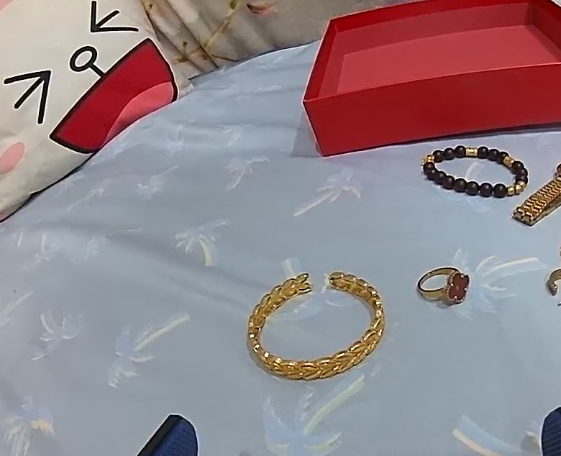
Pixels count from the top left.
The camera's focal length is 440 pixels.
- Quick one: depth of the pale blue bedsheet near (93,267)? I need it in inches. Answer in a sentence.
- The pale blue bedsheet near (93,267) is at a depth of 11.7 inches.
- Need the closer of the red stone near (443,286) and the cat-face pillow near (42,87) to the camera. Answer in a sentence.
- In this photo, of the red stone near (443,286) and the cat-face pillow near (42,87), the one closer to the camera is the red stone.
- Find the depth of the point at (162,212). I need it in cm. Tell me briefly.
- The depth of the point at (162,212) is 33.4 centimetres.
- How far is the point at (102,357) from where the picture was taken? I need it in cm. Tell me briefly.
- The point at (102,357) is at a depth of 21.6 centimetres.
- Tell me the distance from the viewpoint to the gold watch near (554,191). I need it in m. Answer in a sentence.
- Measured from the camera, the gold watch near (554,191) is 0.217 metres away.
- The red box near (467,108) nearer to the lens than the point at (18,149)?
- Yes.
